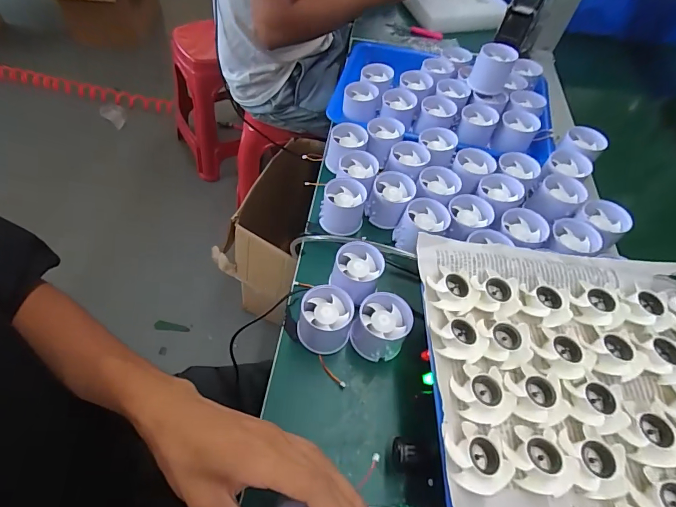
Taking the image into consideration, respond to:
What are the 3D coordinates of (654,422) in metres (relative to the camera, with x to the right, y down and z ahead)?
(0.226, 0.122, 0.317)

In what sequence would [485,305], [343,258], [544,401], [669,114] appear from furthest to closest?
[669,114] > [343,258] > [485,305] > [544,401]

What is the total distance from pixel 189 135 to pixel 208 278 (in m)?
1.037

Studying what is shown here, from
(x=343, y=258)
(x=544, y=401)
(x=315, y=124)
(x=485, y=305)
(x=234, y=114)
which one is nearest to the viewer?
(x=544, y=401)

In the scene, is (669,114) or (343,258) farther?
(669,114)

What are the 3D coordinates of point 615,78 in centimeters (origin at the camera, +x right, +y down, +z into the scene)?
(65.8, -42.1, 104.0)

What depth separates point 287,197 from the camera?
1.106 m

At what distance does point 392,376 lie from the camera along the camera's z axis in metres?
0.421

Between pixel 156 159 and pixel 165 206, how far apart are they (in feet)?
0.897

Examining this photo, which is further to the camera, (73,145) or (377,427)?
(73,145)

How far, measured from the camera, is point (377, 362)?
42.2 cm

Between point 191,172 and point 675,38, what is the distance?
186.6 cm

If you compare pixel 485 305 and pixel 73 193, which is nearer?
pixel 485 305

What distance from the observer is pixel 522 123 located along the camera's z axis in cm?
61.3

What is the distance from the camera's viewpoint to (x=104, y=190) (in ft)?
6.920

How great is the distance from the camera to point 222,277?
2282 mm

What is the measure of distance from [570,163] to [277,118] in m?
0.687

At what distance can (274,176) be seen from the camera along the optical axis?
1.075 metres

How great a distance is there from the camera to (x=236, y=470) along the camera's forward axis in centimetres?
23.6

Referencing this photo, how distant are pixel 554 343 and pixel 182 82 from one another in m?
1.581

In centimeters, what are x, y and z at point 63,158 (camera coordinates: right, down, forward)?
(-148.6, -51.5, 199.7)

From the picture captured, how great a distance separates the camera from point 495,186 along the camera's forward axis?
21.18 inches

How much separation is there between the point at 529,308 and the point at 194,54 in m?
1.327
